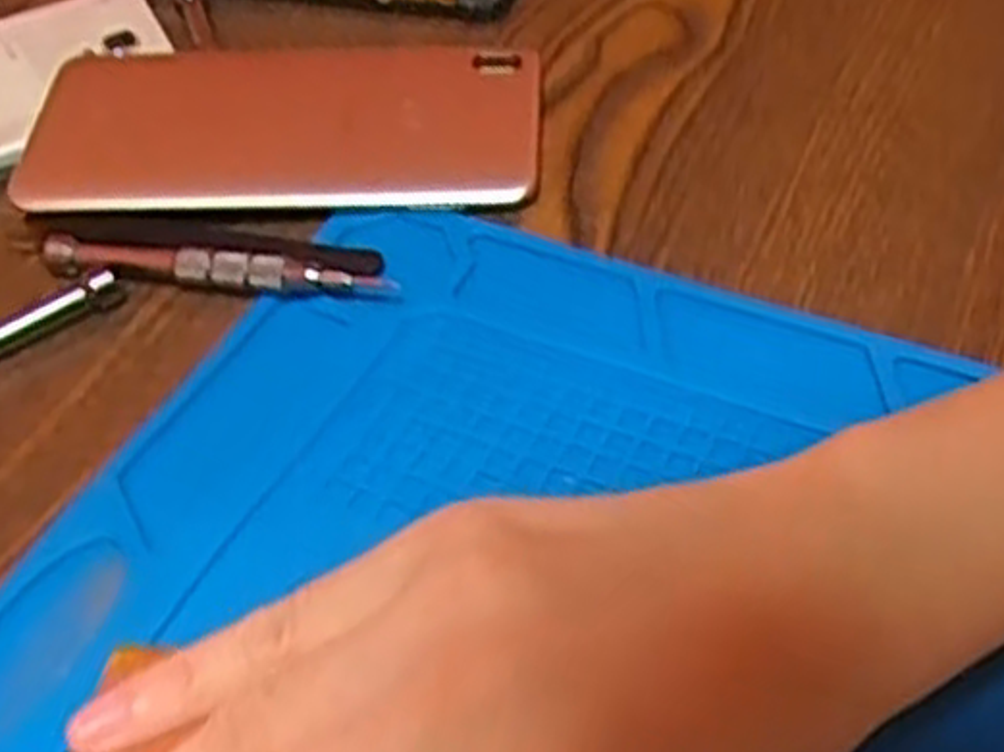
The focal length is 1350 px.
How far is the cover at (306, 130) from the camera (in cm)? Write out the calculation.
Edges: (28, 137), (540, 130)
Real size parallel to the image plane ≈ 15.6 cm
Apparent size = √((540 - 28)² + (137 - 130)²) = 512 px
Depth = focal length · real size / apparent size = 1350 · 15.6 / 512 = 41.1 cm
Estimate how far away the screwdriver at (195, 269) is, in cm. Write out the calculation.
Edges: (39, 253), (396, 285)
Real size parallel to the image plane ≈ 9.9 cm
Apparent size = √((396 - 39)² + (285 - 253)²) = 358 px
Depth = focal length · real size / apparent size = 1350 · 9.9 / 358 = 37.3 cm
